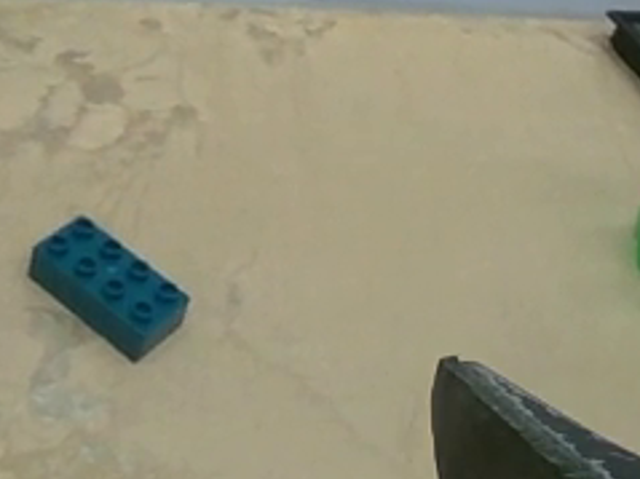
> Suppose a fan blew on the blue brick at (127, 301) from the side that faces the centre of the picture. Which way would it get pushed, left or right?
Left.
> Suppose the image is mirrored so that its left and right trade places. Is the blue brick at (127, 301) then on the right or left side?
Right.
